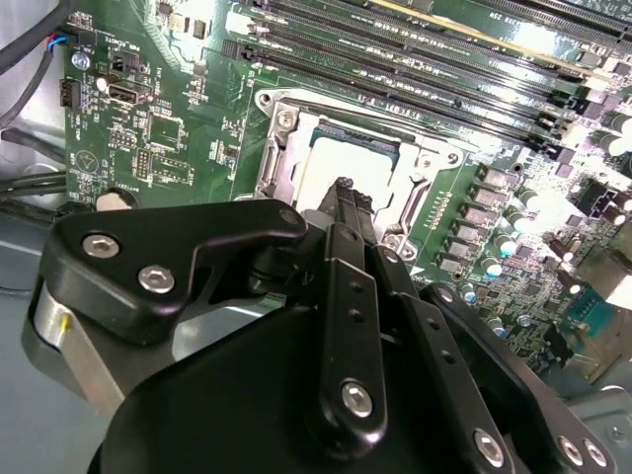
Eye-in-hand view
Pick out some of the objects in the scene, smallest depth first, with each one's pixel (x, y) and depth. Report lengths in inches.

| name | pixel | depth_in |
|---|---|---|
| black cable | [37, 82] | 6.0 |
| black RAM slot | [611, 39] | 6.1 |
| black RAM slot | [283, 37] | 6.6 |
| black RAM slot | [536, 92] | 6.7 |
| cylindrical capacitor | [621, 122] | 6.7 |
| cylindrical capacitor | [614, 145] | 6.8 |
| black RAM slot | [441, 113] | 7.0 |
| cylindrical capacitor | [622, 199] | 7.2 |
| cylindrical capacitor | [611, 213] | 7.4 |
| green motherboard | [166, 102] | 7.4 |
| cylindrical capacitor | [530, 199] | 7.4 |
| cylindrical capacitor | [518, 220] | 7.6 |
| cylindrical capacitor | [505, 243] | 7.8 |
| cylindrical capacitor | [556, 246] | 8.0 |
| cylindrical capacitor | [492, 267] | 8.1 |
| black cable | [14, 135] | 8.5 |
| cylindrical capacitor | [467, 290] | 8.5 |
| black cable | [57, 178] | 8.7 |
| black cable | [51, 189] | 8.8 |

